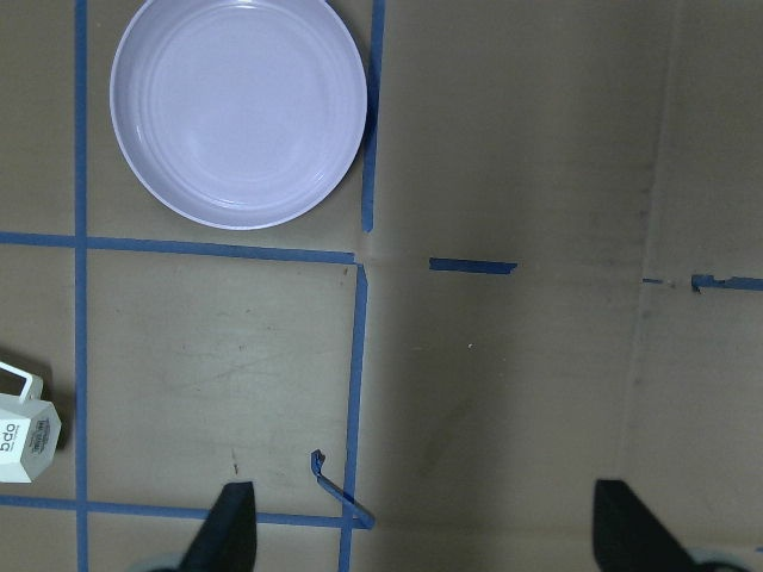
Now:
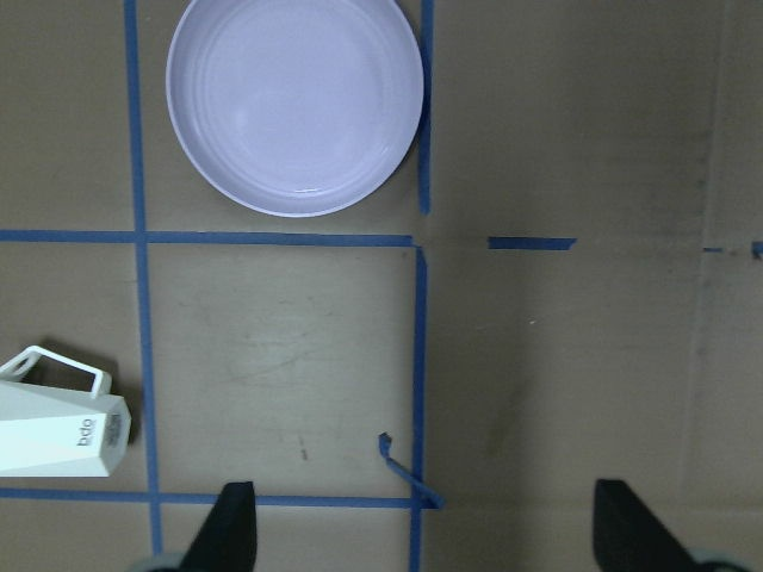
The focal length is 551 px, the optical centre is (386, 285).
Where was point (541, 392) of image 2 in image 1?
[478, 416]
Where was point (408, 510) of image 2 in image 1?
[338, 530]
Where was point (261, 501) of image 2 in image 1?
[192, 514]
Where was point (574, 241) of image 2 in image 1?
[515, 265]
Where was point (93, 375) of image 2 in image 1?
[24, 379]
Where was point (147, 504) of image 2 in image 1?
[74, 512]
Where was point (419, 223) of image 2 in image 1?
[361, 240]
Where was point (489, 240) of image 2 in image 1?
[430, 260]
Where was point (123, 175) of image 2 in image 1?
[65, 179]
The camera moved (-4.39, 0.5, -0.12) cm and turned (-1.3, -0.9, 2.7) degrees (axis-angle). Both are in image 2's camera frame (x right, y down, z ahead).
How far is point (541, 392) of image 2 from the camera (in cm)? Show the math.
Match in image 1: (478, 416)
Lens distortion: small
Without the rotation = (478, 416) rotated by (1.3, 0.9, -2.7) degrees = (492, 399)
Shift in x = 492 − 541 = -49 px
Pixels from centre = 492 − 386 = 106 px
Depth = (focal length × move right − pixels from centre × move ahead) / shift = (551 × (-4.39) − 106 × (-0.12)) / (-49) = (-2418.89 − (-12.72)) / (-49) = -2406.17 / (-49) = 49.1 cm
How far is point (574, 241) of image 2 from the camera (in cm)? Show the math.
Match in image 1: (515, 265)
Lens distortion: small
Without the rotation = (515, 265) rotated by (1.3, 0.9, -2.7) degrees = (523, 246)
Shift in x = 523 − 574 = -51 px
Pixels from centre = 523 − 386 = 137 px
Depth = (focal length × move right − pixels from centre × move ahead) / shift = (551 × (-4.39) − 137 × (-0.12)) / (-51) = (-2418.89 − (-16.44)) / (-51) = -2402.45 / (-51) = 47.1 cm
